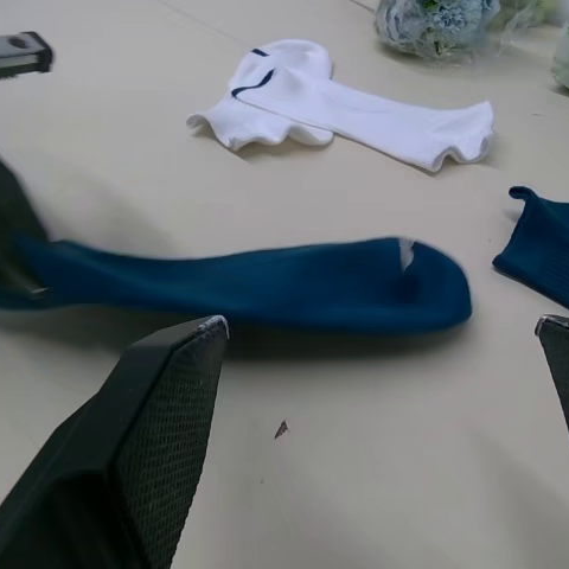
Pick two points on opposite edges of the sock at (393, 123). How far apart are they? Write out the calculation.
Real size ≈ 19.0 cm
Edge pixels: (231, 91), (487, 142)
Apparent size = √((487 - 231)² + (142 - 91)²) = 261 px
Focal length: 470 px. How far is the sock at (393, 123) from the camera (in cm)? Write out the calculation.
Depth = focal length · real size / apparent size = 470 · 19.0 / 261 = 34.2 cm
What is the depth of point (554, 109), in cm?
39.7
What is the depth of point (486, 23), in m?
0.442
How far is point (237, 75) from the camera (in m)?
0.375
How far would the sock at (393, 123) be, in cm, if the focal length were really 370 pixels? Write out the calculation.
Depth = focal length · real size / apparent size = 370 · 19.0 / 261 = 26.9 cm
